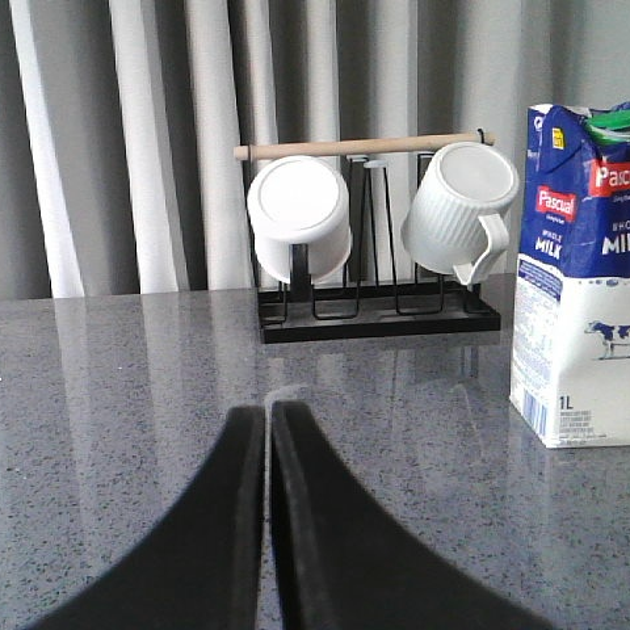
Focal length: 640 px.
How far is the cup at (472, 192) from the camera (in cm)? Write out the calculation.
Real size ≈ 11.8 cm
Edge pixels: (438, 272), (492, 148)
Apparent size = sqrt((492 - 438)^2 + (272 - 148)^2) = 135 px
Depth = focal length * real size / apparent size = 640 * 11.8 / 135 = 55.9 cm
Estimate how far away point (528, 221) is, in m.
0.420
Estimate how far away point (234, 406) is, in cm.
47.6
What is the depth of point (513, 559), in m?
0.304
